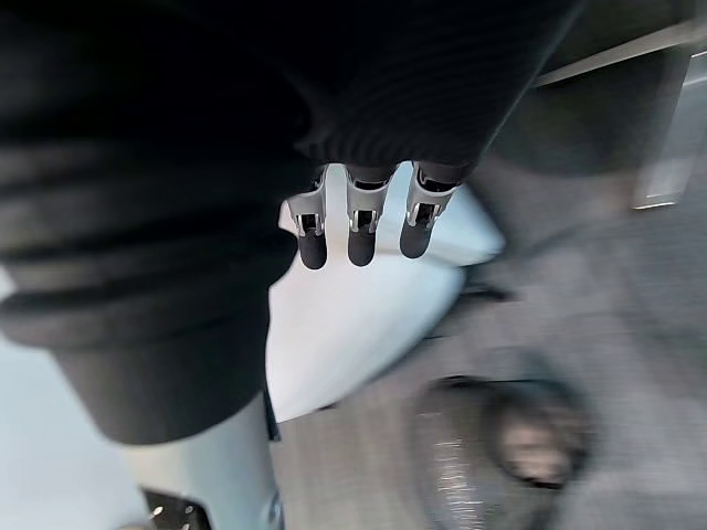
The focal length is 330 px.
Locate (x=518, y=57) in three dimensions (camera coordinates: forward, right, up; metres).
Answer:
(0.051, 0.027, 0.034)

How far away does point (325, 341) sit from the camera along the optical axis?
498 mm

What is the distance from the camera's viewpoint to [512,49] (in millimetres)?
48

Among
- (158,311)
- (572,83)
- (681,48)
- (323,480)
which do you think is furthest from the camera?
(323,480)

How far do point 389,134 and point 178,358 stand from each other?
55 mm

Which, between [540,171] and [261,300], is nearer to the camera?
[261,300]

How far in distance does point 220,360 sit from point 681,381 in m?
0.627

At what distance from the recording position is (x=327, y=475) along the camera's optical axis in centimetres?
102.6

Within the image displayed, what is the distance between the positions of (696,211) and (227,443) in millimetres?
646

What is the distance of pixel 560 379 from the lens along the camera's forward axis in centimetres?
56.0

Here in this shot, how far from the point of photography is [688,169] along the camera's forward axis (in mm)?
444

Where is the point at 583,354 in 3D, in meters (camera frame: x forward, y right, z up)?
(0.538, 0.389, -0.125)

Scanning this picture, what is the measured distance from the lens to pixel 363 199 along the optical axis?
0.456 ft

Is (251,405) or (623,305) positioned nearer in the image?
(251,405)

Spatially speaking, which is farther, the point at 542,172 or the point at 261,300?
the point at 542,172

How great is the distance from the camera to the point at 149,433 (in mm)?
61

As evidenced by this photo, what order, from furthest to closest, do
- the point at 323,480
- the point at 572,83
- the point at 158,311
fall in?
the point at 323,480 → the point at 572,83 → the point at 158,311

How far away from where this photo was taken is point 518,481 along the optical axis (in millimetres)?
560

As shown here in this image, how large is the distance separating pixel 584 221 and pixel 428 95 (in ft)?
2.103

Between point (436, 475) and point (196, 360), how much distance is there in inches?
29.14

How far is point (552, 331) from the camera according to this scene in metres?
0.579

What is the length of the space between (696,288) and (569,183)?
241 millimetres

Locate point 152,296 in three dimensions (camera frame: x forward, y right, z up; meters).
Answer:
(0.053, -0.030, -0.003)
